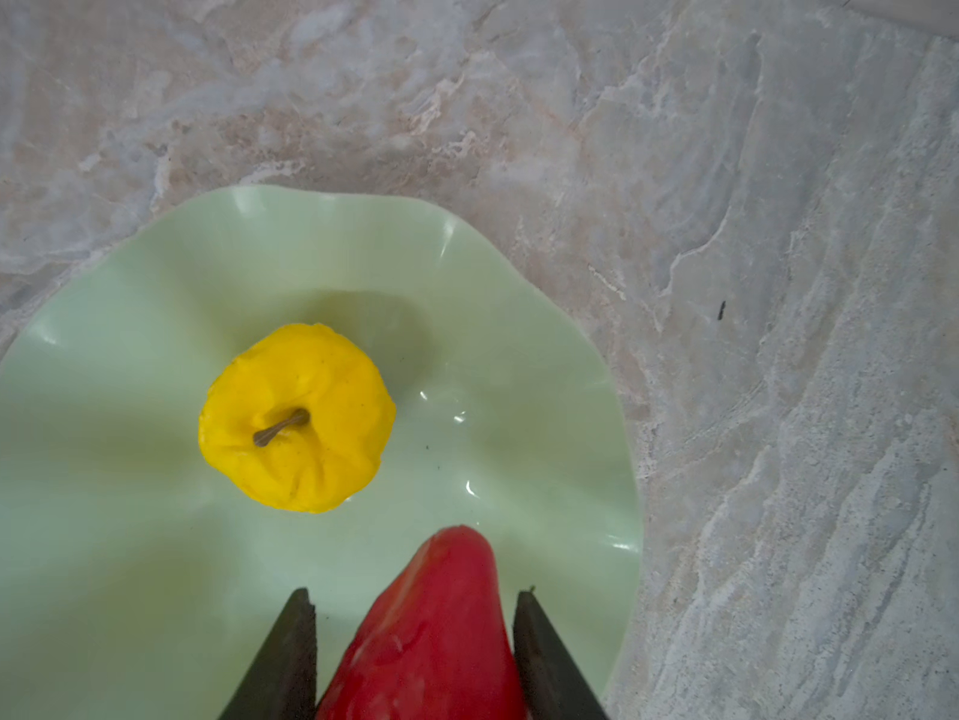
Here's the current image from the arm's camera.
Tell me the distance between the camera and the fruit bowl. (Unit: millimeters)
156 mm

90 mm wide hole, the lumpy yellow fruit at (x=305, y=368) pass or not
yes

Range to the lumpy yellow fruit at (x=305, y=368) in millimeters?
138 mm

